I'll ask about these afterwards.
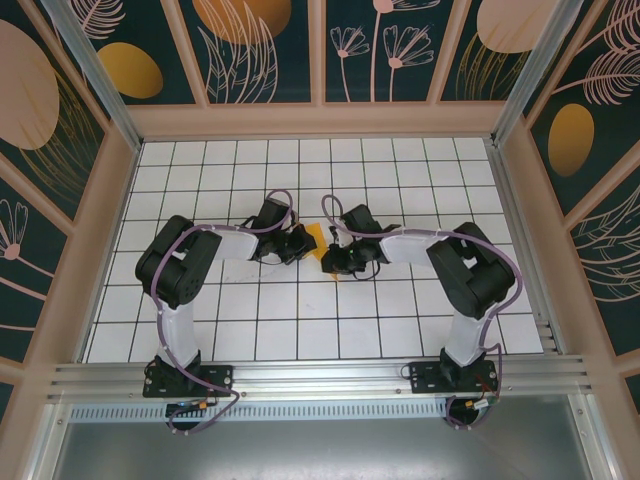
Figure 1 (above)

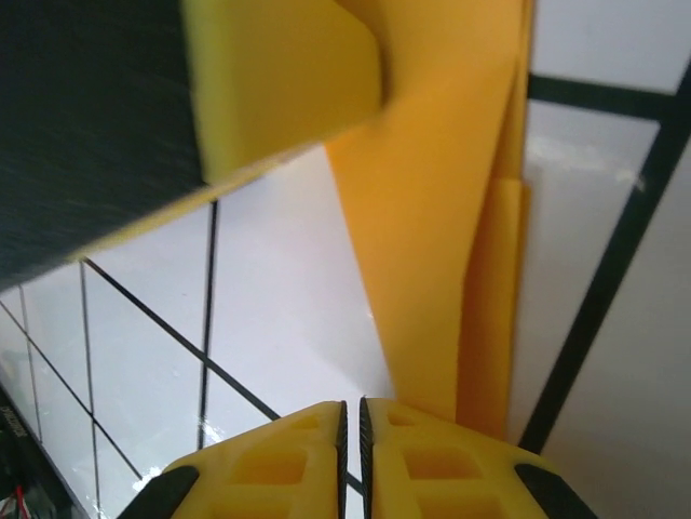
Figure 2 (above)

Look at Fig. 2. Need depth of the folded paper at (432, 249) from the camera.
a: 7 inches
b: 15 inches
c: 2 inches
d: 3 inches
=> d
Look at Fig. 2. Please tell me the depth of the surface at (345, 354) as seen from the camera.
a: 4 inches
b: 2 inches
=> a
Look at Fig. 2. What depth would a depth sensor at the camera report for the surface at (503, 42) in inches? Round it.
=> 3 inches.
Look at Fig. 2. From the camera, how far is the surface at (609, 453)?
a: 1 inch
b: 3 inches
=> b
